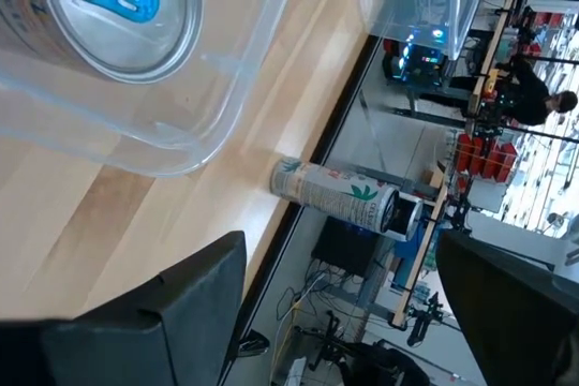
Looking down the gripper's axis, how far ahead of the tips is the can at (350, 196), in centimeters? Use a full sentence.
Counting only the direction the gripper points, the can at (350, 196) is ahead of the jaw tips by 28.6 centimeters.
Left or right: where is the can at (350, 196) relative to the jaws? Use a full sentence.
Measured against the claw, the can at (350, 196) lies right.
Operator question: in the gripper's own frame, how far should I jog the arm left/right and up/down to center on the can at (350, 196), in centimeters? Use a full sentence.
Aligning the claw with the can at (350, 196) in the gripper frame takes 3.7 centimeters to the right and 9.4 centimeters down.
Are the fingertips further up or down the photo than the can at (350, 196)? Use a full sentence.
The fingertips are further down in the photo.
